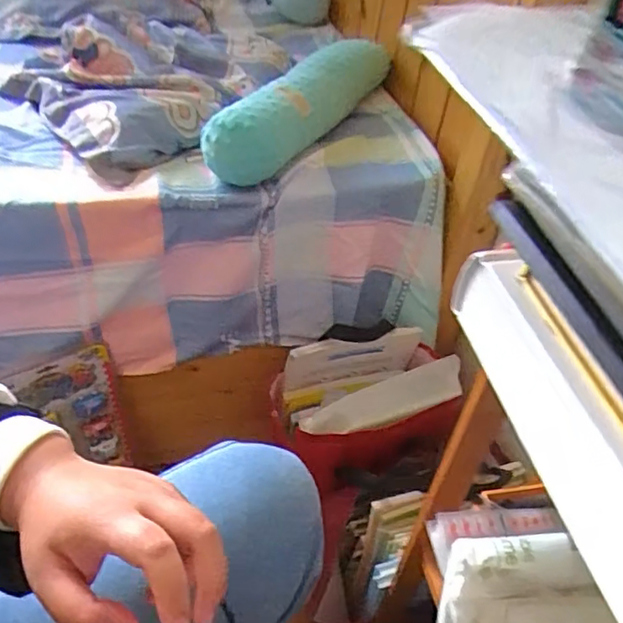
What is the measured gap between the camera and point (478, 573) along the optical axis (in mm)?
364

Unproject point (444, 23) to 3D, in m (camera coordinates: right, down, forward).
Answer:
(0.048, -0.104, 0.205)

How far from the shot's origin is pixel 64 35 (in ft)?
3.254

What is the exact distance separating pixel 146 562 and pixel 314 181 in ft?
1.901

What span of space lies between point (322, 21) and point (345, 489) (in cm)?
108.7

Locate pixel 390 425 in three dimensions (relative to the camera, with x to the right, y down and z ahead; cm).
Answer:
(10.5, 15.0, 74.9)

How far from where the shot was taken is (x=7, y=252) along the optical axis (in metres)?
0.709

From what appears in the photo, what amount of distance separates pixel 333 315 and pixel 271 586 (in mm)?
434

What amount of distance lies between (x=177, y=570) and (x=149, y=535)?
0.022 meters

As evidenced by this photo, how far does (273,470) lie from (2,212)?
0.447 m

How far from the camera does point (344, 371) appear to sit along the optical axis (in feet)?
2.881

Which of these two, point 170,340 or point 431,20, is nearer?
point 431,20

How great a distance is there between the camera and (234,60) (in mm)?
964

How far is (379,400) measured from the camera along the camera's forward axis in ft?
2.509

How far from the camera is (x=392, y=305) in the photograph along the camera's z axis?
0.897 metres

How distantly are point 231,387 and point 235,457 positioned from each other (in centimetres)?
37.9

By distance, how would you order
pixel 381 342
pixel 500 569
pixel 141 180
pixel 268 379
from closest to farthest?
pixel 500 569 < pixel 141 180 < pixel 381 342 < pixel 268 379

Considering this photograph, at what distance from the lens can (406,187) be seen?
31.60 inches

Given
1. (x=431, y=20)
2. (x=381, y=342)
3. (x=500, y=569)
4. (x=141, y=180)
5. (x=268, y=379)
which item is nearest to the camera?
(x=431, y=20)

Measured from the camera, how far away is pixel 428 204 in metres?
0.810

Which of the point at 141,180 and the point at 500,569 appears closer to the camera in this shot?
the point at 500,569

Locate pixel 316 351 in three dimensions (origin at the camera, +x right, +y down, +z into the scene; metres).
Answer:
(0.007, 0.056, 0.801)

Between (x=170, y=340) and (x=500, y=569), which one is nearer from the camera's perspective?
(x=500, y=569)
